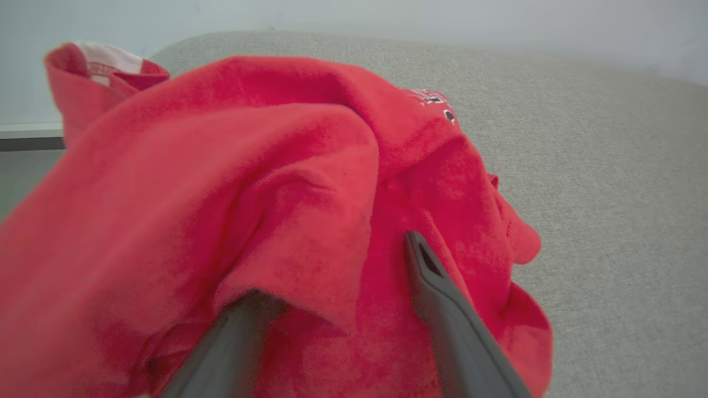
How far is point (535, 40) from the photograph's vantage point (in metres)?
0.352

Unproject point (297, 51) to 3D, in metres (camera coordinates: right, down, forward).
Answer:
(-0.042, -0.140, 0.219)

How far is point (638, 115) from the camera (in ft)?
0.759

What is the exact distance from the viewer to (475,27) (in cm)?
34.2

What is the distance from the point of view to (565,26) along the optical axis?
1.096ft

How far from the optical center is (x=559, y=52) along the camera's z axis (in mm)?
370

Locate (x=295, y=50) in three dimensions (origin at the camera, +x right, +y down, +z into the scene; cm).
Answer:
(-4.5, -14.2, 22.0)

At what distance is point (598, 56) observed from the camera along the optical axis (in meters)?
0.368

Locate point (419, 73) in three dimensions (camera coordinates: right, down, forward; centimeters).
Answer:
(5.9, -12.3, 22.1)

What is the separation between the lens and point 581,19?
0.325 metres

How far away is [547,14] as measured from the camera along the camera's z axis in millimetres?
322

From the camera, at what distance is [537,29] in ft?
1.112
